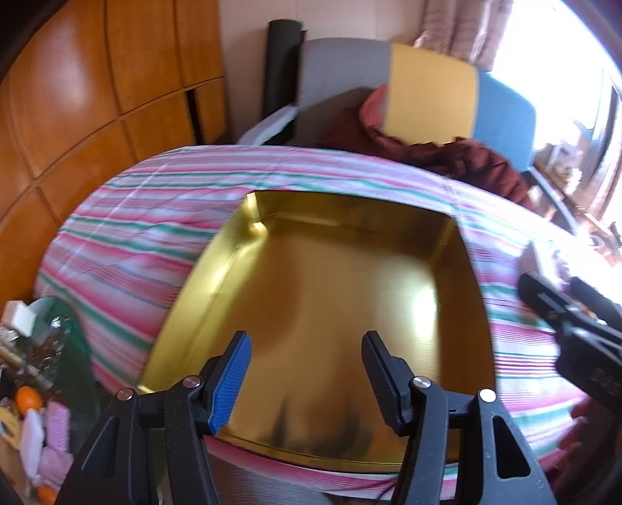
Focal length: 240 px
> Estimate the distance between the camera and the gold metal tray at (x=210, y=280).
About 26.5 cm
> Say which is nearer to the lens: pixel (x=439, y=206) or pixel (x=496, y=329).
Pixel (x=496, y=329)
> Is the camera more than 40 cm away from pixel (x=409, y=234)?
No
